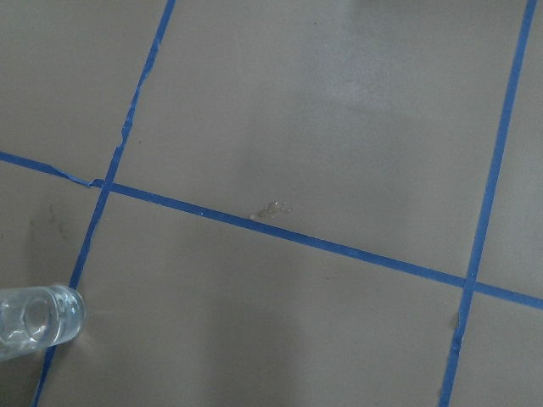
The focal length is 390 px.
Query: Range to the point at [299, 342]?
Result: Around 15.8 inches
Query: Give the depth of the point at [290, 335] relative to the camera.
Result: Around 15.9 inches
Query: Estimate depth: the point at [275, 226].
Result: Around 16.6 inches
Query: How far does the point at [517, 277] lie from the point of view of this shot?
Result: Around 15.6 inches
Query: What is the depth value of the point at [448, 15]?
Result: Around 17.4 inches
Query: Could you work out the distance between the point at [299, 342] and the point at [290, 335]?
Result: Around 0.4 inches
